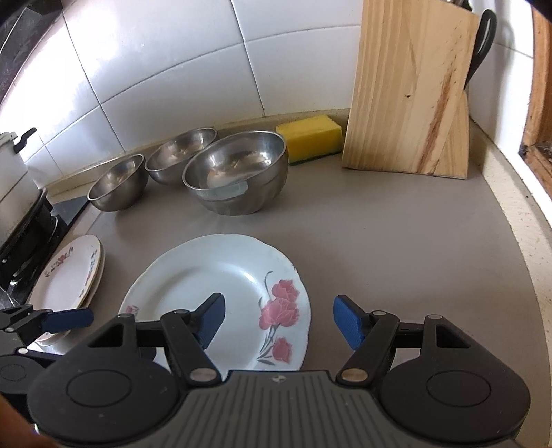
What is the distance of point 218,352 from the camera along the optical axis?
0.168 meters

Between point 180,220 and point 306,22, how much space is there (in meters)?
0.299

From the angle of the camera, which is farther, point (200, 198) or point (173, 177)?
point (173, 177)

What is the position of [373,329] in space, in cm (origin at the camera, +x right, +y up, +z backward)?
(3.3, -3.1, -7.9)

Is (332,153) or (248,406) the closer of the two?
(248,406)

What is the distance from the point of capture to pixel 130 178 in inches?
12.35

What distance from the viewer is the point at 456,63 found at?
145 millimetres

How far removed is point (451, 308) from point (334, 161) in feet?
0.712

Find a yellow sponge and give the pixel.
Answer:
(310,137)

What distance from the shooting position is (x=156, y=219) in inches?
12.24

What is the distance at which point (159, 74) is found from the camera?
318 mm

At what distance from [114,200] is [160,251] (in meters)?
0.136

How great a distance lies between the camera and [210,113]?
367 mm

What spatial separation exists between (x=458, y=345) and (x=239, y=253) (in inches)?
7.04

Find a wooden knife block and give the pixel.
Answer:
[410,90]

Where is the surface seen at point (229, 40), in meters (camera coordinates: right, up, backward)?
(-0.064, 0.272, -0.269)

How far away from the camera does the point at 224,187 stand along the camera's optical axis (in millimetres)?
217

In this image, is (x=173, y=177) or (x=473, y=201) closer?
(x=473, y=201)

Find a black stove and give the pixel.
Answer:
(20, 241)

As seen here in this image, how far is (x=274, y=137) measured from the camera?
255 millimetres
